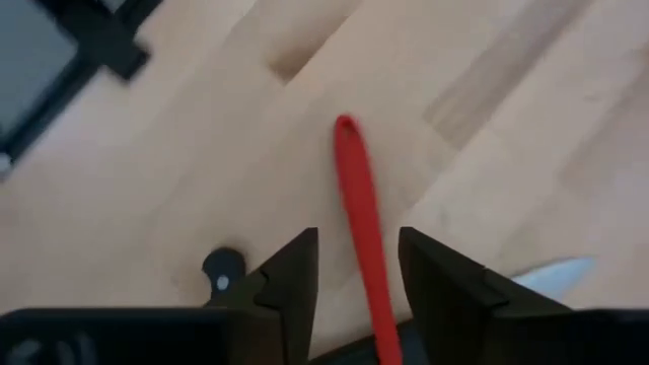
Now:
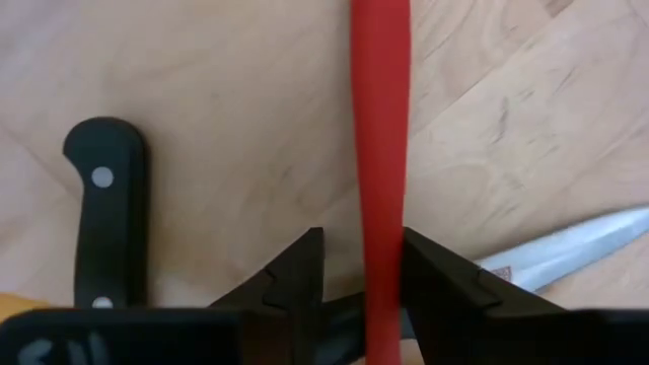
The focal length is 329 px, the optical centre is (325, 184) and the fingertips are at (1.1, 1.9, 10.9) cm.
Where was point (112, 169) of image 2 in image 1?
[228, 277]
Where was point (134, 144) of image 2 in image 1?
[239, 261]
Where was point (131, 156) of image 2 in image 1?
[238, 268]
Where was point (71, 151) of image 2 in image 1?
[206, 268]
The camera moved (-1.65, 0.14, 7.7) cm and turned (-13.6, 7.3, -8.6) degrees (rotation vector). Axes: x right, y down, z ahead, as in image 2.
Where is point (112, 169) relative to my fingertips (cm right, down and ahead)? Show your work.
In image 1: (228, 277)
Lens distortion: small
Corrected for the turn = (228, 277) rotated by (13.6, -7.3, 8.6) degrees = (177, 180)
Disparity in x = 177 - 112 = 65 px
Pixels from centre = 177 - 325 = -148 px
Depth = (focal length * move right - pixels from centre * move ahead) / disparity = (329 * (-1.65) - (-148) * 7.7) / 65 = (-542.85 - (-1139.6)) / 65 = 596.75 / 65 = 9.2 cm
Right of the camera = (x - centre x) * depth / focal length = (112 - 325) * 9.2 / 329 = -6.0 cm
Down from the camera = (y - centre y) * depth / focal length = (169 - 184) * 9.2 / 329 = -0.4 cm
From the fingertips = (right, down, depth) - fingertips = (-6.0, -0.4, 9.2) - (1.1, 1.9, 10.9) = (-7.1, -2.3, -1.7) cm
Between the fingers? no
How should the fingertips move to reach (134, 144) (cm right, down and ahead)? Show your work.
In image 1: (239, 261)
Lens distortion: small
Corrected for the turn = (239, 261) rotated by (13.6, -7.3, 8.6) degrees = (190, 166)
Disparity in x = 190 - 134 = 56 px
Pixels from centre = 190 - 325 = -135 px
Depth = (focal length * move right - pixels from centre * move ahead) / disparity = (329 * (-1.65) - (-135) * 7.7) / 56 = (-542.85 - (-1039.5)) / 56 = 496.65 / 56 = 8.9 cm
Right of the camera = (x - centre x) * depth / focal length = (134 - 325) * 8.9 / 329 = -5.2 cm
Down from the camera = (y - centre y) * depth / focal length = (144 - 184) * 8.9 / 329 = -1.1 cm
From the fingertips = (right, down, depth) - fingertips = (-5.2, -1.1, 8.9) - (1.1, 1.9, 10.9) = (-6.3, -3.0, -2.0) cm
Between the fingers? no
